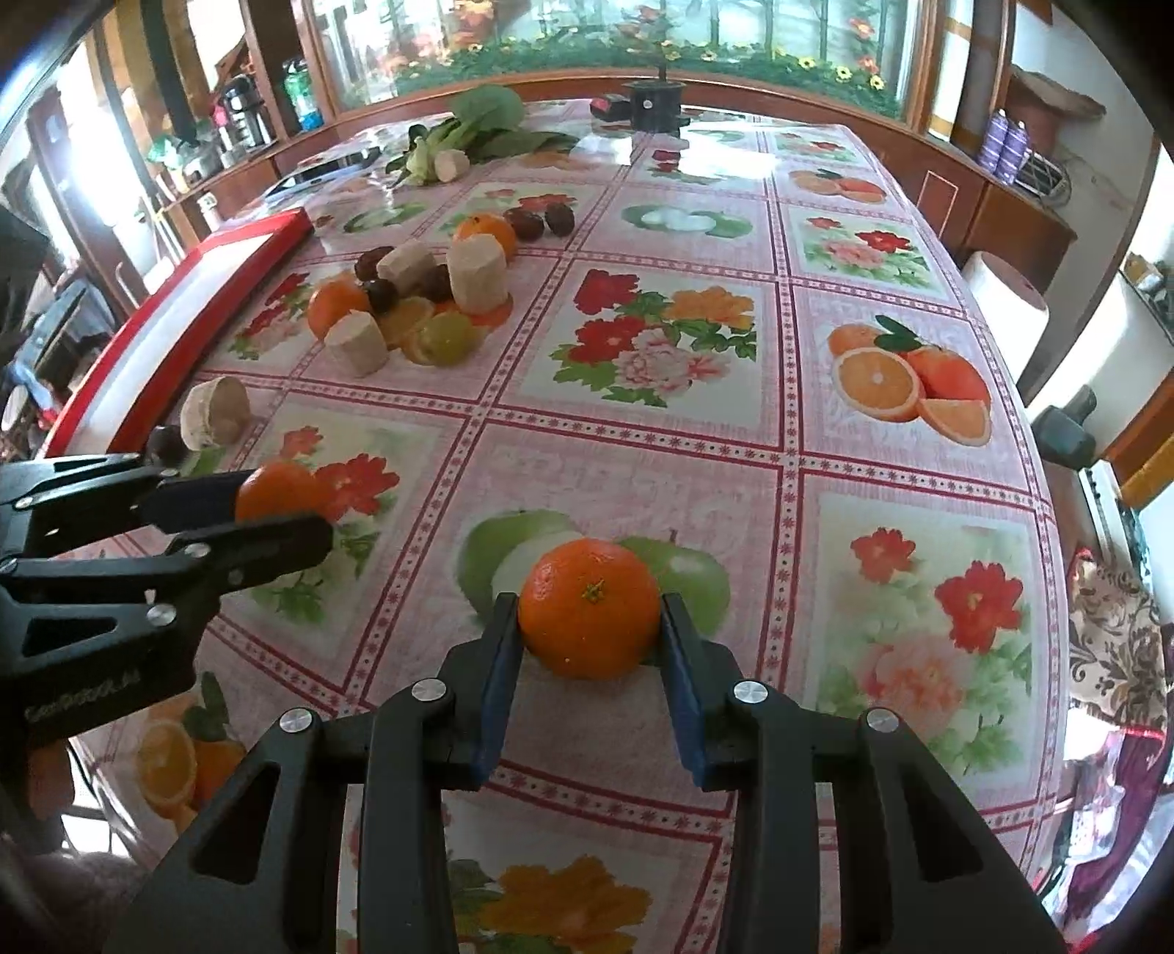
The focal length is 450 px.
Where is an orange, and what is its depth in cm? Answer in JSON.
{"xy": [588, 607], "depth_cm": 9.8}
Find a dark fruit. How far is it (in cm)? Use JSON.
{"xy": [560, 220], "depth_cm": 23.6}
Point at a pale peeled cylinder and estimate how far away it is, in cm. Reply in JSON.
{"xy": [478, 276], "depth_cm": 18.8}
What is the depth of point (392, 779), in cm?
5.3
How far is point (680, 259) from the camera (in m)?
0.225
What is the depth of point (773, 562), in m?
0.133
